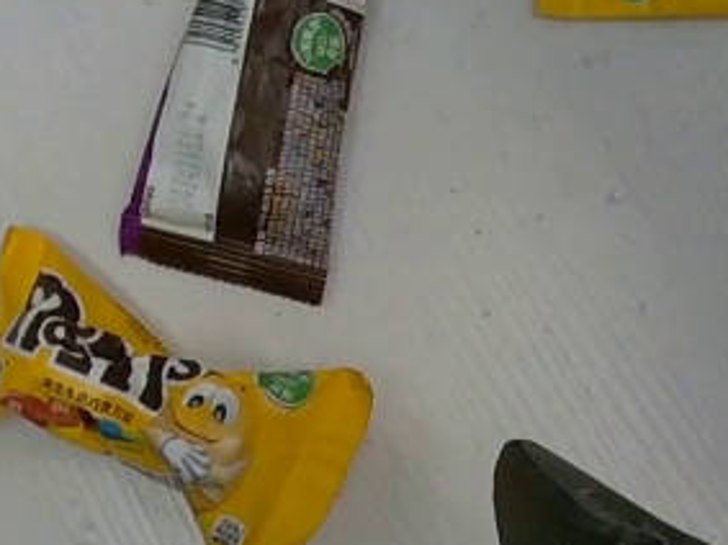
Prompt: Work out which of the spot at pixel (173, 263) and the crumpled yellow candy pack at (165, 422) is closer to the camera.
Response: crumpled yellow candy pack at (165, 422)

Prompt: Less than 400 mm between the lens and the spot at pixel (708, 248)? Return a boolean.
Response: True

Prompt: Quick check: how far is the dark brown bar at (271, 68) from the crumpled yellow candy pack at (165, 422), in millimeters?
Response: 104

Prompt: For this image, determine the depth of the spot at pixel (392, 158). (in millimeters)
Response: 301

